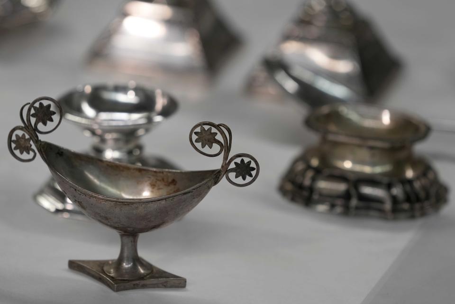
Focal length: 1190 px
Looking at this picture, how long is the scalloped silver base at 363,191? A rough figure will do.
88 millimeters
